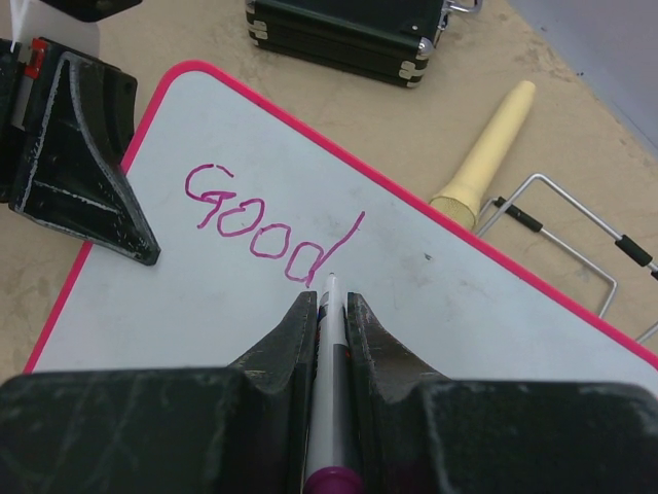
Which object, the surface at (x=353, y=431) or the surface at (x=278, y=308), has more distance to the camera?
(a) the surface at (x=353, y=431)
(b) the surface at (x=278, y=308)
b
Can you tell how far the surface at (x=236, y=313) is from the camera?
(a) 2.434 metres
(b) 1.135 metres
(c) 0.529 metres
(d) 0.247 metres
d
From the camera's point of view, is the surface at (x=574, y=202) more than 0.2 metres away?
(a) No
(b) Yes
b
